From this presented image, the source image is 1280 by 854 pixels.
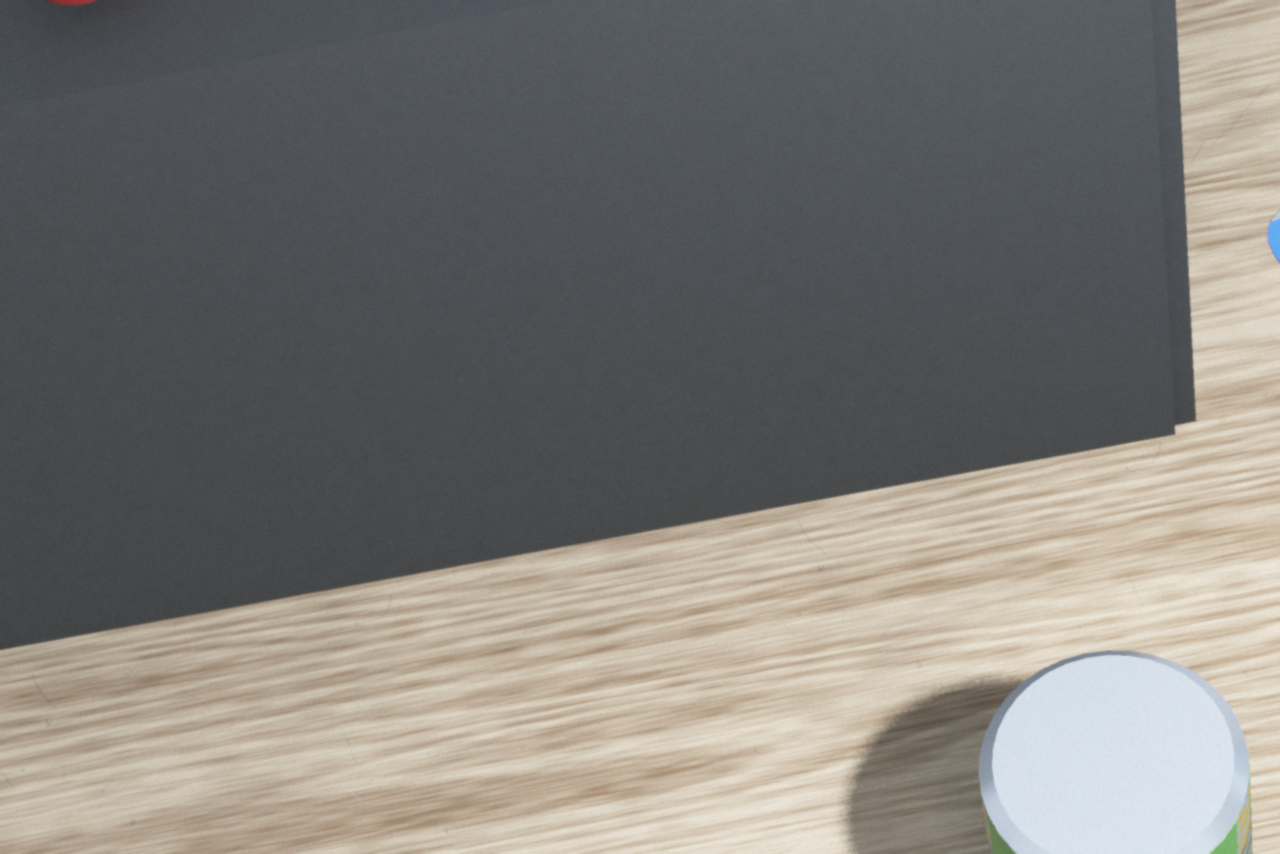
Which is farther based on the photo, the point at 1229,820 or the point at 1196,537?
the point at 1196,537

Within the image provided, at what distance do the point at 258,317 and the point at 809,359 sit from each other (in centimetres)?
17.1

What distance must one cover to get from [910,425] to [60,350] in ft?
0.88

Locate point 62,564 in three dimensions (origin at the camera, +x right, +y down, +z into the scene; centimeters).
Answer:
(-18.0, 4.3, 132.2)

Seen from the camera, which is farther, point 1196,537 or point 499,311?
point 1196,537

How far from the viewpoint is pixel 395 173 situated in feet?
3.87

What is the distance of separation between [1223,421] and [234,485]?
313 mm

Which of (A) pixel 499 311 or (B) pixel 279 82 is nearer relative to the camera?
(B) pixel 279 82

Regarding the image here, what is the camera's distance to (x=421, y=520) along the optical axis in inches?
52.25

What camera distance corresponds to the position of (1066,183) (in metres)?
1.22

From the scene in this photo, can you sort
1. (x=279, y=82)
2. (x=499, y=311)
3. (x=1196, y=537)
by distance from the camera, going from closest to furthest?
(x=279, y=82)
(x=499, y=311)
(x=1196, y=537)

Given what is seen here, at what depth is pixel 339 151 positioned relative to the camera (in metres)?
1.17

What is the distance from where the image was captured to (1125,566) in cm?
131.8

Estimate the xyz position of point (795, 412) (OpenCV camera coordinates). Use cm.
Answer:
(4.8, -0.4, 130.4)

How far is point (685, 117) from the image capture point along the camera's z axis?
1.18m

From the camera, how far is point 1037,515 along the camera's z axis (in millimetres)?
1333

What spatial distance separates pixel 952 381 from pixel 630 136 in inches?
6.69

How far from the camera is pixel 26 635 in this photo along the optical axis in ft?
4.44

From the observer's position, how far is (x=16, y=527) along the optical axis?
130.1 centimetres

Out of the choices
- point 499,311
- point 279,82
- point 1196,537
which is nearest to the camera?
point 279,82

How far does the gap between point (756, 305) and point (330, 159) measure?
0.496 ft

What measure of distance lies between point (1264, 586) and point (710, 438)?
17.7 centimetres

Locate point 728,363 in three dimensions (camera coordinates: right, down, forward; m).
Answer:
(0.027, -0.019, 1.278)
